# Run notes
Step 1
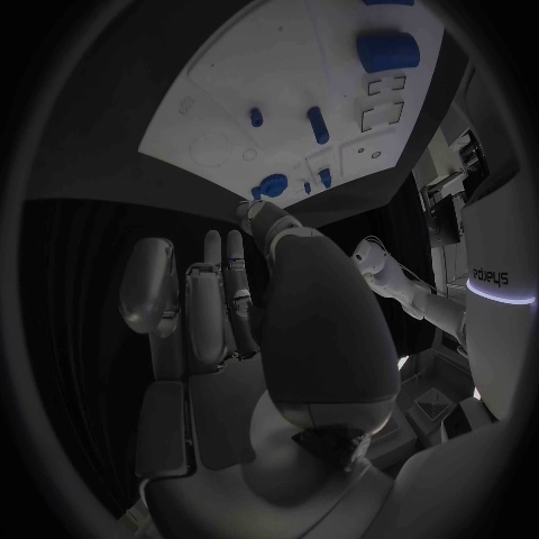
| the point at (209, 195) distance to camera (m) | 0.292 |
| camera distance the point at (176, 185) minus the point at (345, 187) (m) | -0.145 |
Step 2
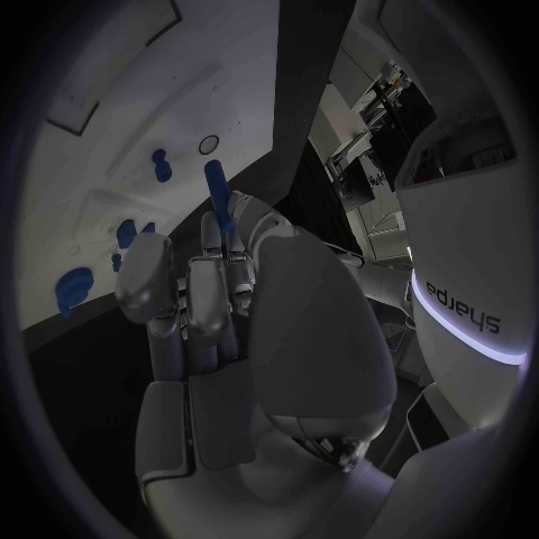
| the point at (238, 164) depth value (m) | 0.200 |
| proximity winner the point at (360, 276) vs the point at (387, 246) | point at (360, 276) |
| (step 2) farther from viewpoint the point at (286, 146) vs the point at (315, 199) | point at (315, 199) |
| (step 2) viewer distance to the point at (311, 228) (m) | 1.188 |
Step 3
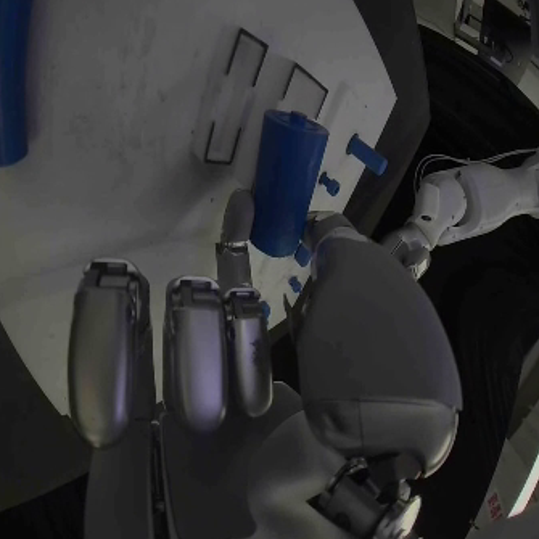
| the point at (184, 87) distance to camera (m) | 0.088 |
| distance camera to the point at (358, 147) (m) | 0.202 |
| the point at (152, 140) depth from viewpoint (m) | 0.092 |
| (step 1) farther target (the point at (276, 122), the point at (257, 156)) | point at (257, 156) |
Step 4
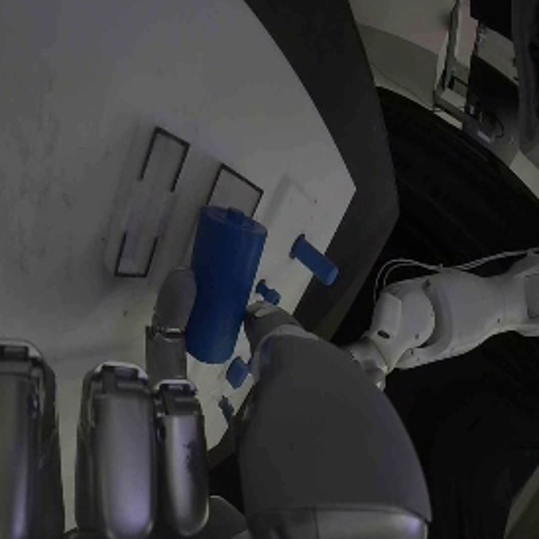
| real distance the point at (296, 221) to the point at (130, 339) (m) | 0.156 |
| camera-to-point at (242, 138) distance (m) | 0.158 |
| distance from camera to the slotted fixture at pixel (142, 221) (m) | 0.112 |
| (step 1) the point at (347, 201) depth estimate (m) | 0.472 |
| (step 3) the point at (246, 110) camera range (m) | 0.105 |
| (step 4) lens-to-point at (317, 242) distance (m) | 0.300 |
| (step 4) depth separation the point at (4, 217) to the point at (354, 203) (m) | 0.283 |
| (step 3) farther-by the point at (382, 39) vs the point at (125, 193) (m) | 0.058 |
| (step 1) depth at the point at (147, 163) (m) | 0.155 |
